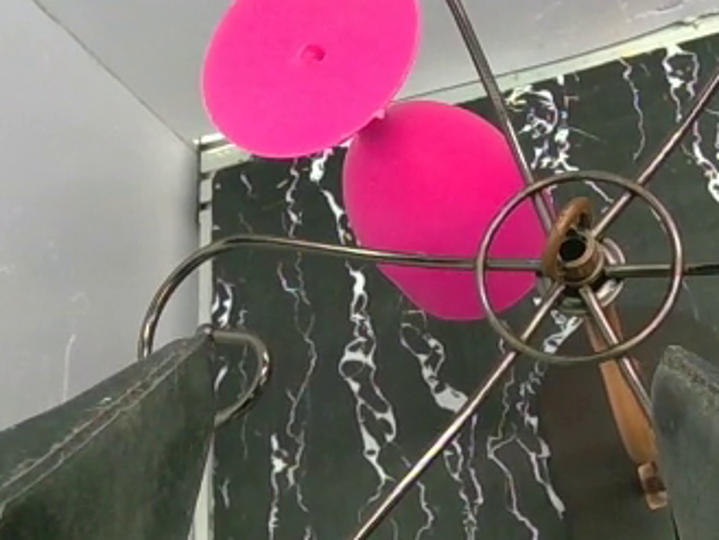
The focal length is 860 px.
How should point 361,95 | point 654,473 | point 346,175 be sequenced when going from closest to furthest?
point 361,95, point 346,175, point 654,473

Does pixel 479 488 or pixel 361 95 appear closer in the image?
pixel 361 95

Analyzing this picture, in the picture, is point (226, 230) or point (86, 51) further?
point (226, 230)

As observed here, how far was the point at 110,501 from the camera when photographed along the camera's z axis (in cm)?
10.7

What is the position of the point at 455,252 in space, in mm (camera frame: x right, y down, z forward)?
(37, -7, 329)

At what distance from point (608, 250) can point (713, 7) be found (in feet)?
1.509

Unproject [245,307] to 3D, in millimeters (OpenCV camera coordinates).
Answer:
(-84, 28, 653)

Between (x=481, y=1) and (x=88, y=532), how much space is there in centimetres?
56.7

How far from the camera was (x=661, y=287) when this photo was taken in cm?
54.1

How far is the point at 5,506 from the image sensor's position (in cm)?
8.4

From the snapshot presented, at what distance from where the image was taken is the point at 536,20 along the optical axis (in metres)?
0.626

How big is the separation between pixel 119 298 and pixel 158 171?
5.10 inches

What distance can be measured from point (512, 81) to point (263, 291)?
0.810 feet

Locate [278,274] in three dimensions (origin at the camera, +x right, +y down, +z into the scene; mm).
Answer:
(-59, 3, 654)

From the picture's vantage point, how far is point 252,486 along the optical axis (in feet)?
1.942

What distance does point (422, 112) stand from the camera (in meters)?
0.329

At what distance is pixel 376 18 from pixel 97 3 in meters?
0.399

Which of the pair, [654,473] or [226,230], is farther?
[226,230]

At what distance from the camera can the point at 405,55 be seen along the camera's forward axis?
25.3 centimetres

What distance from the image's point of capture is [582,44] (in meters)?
0.632

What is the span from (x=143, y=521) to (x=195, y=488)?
0.024 metres

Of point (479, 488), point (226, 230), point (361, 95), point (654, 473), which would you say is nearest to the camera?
point (361, 95)

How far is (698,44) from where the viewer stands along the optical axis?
23.63 inches
